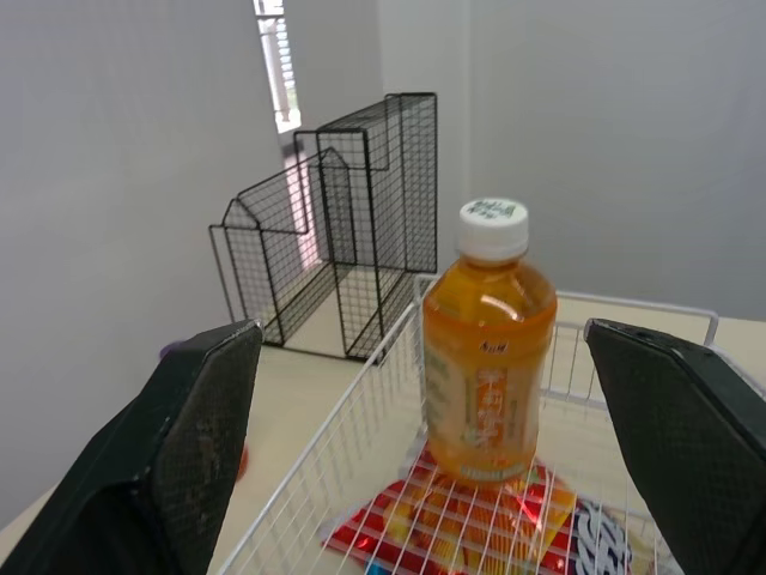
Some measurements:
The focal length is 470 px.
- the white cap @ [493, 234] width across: 1 inch
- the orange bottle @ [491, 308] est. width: 2 inches
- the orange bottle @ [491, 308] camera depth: 7 inches
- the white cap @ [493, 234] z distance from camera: 7 inches
